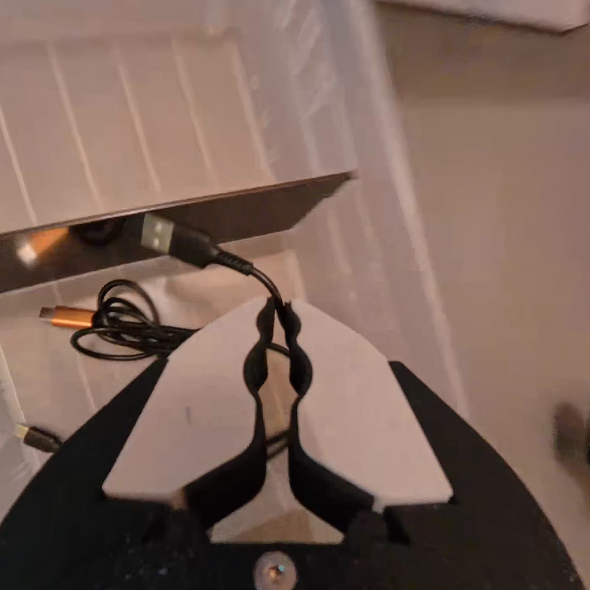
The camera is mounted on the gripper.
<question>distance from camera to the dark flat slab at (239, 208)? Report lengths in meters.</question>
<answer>I'd estimate 0.168 m.</answer>
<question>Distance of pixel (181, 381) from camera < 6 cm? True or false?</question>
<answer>False.</answer>
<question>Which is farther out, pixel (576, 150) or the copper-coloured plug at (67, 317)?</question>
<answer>The farther one is pixel (576, 150).</answer>
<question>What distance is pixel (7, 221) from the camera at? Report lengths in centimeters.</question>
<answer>19.1 cm from the camera.</answer>
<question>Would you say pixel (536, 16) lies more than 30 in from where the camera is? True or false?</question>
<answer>False.</answer>
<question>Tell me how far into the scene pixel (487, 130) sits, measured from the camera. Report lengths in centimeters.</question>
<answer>Close to 30.1 cm.</answer>
